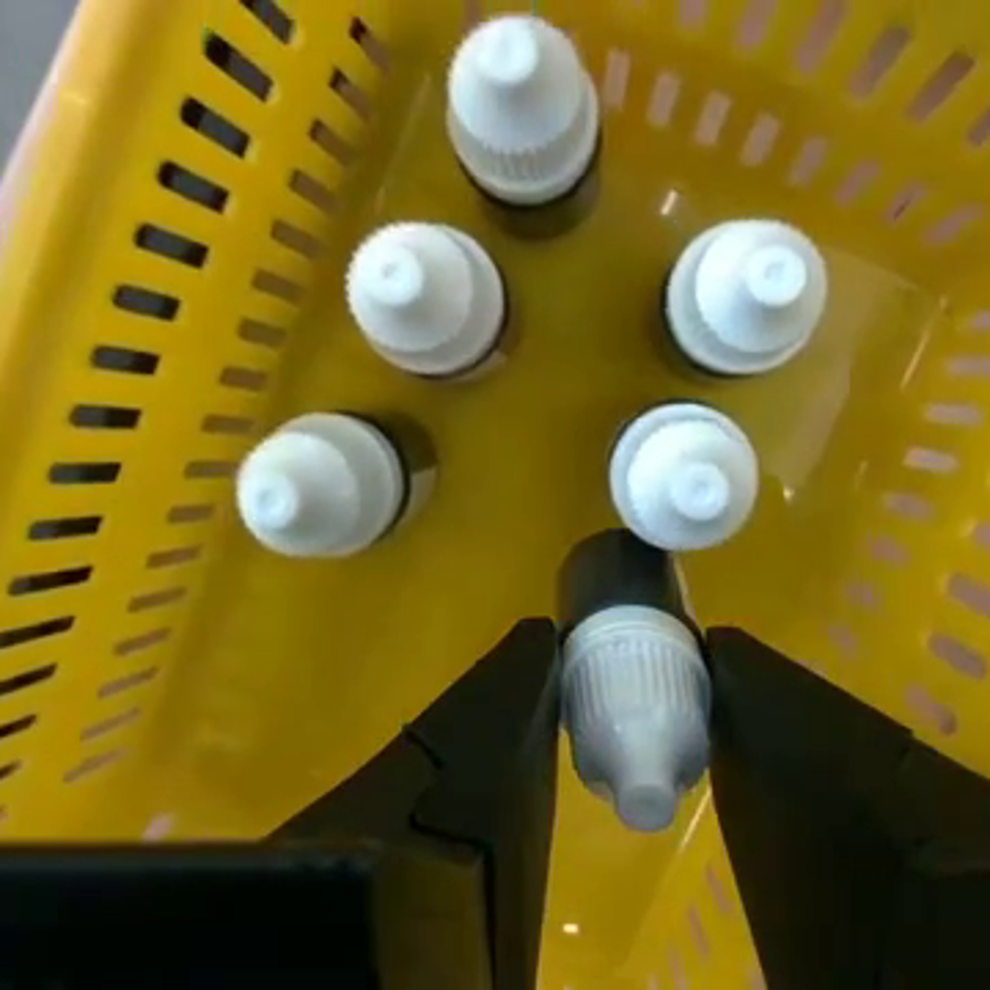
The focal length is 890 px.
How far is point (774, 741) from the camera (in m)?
0.080
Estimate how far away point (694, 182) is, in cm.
13.3
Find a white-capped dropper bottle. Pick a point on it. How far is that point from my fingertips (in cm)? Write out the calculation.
Where the fingertips would meet: pixel (632, 659), depth ≈ 11.0 cm
White-capped dropper bottle: pixel (746, 290), depth ≈ 9.6 cm
Ahead = object depth - fingertip depth = 9.6 - 11.0 = -1.4 cm
Right of the fingertips ≈ 1.1 cm
Down from the fingertips ≈ -4.2 cm
Distance = √(ahead² + right² + down²) = √((-1.4)² + 1.1² + (-4.2)²) = 4.6 cm
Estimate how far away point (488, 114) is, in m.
0.095
